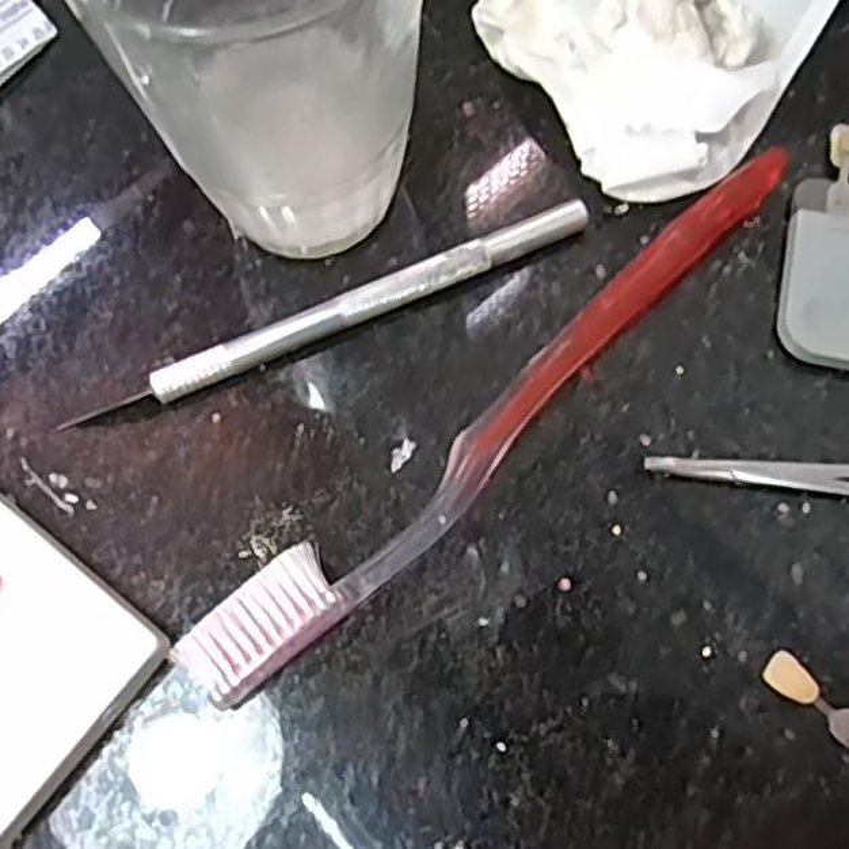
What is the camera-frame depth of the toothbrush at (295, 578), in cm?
21.2
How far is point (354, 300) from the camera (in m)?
0.218
